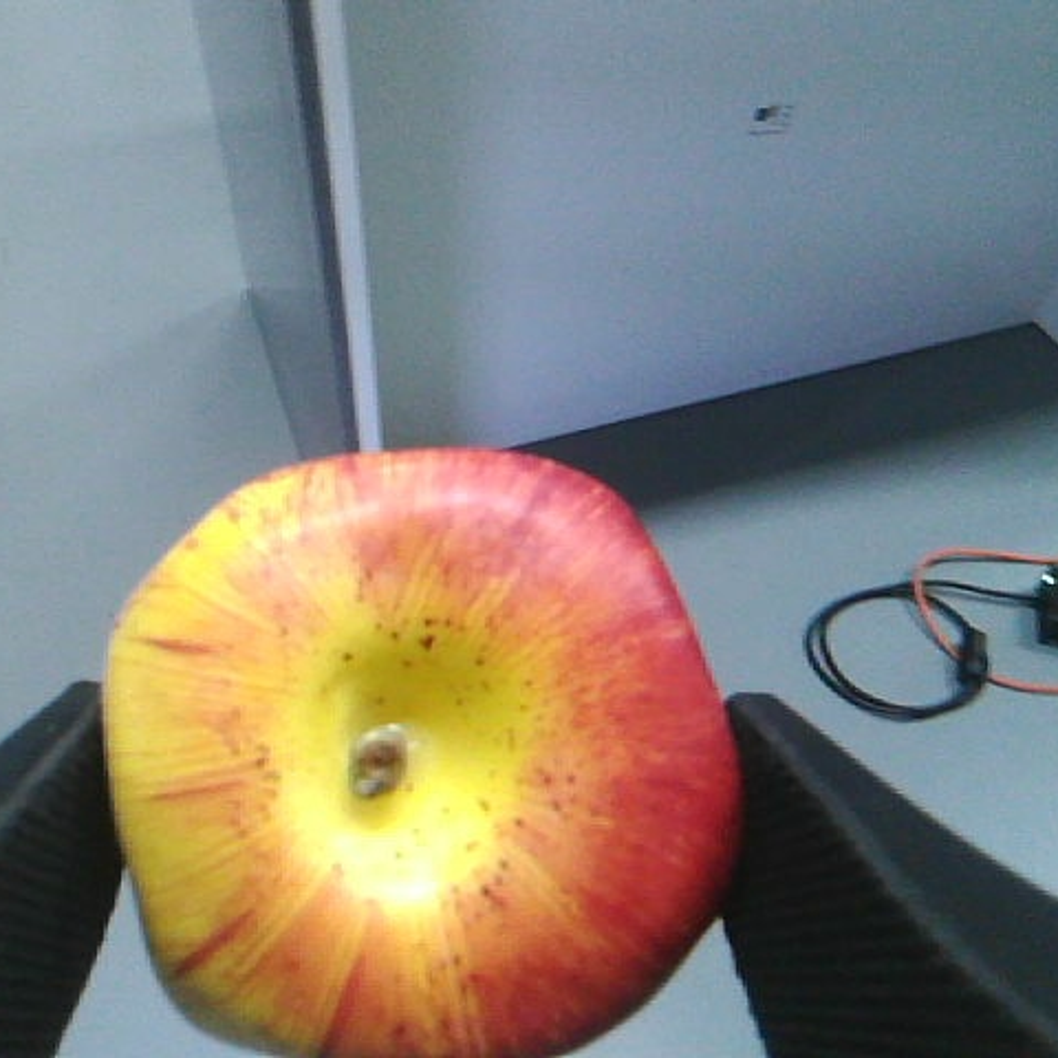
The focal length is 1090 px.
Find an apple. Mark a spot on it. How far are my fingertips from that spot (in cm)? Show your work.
Where the fingertips would meet: pixel (429, 768), depth ≈ 12.0 cm
Apple: pixel (417, 750), depth ≈ 10.3 cm
Ahead = object depth - fingertip depth = 10.3 - 12.0 = -1.7 cm
Right of the fingertips ≈ -0.1 cm
Down from the fingertips ≈ -0.6 cm
Total distance = √(ahead² + right² + down²) = √((-1.7)² + (-0.1)² + (-0.6)²) = 1.8 cm
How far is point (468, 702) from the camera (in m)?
0.10
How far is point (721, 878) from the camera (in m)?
0.11
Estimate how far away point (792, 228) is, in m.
1.39
